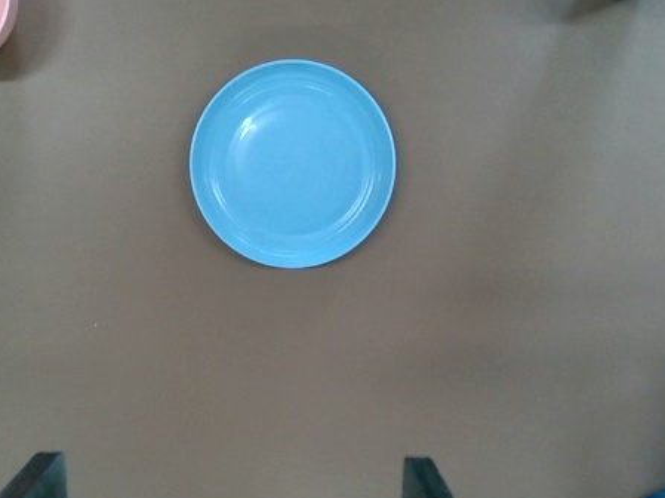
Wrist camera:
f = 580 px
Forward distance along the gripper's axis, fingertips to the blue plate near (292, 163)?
Roughly 42.3 cm
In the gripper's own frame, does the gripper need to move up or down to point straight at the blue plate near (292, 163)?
Up
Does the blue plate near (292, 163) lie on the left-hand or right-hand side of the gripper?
Right
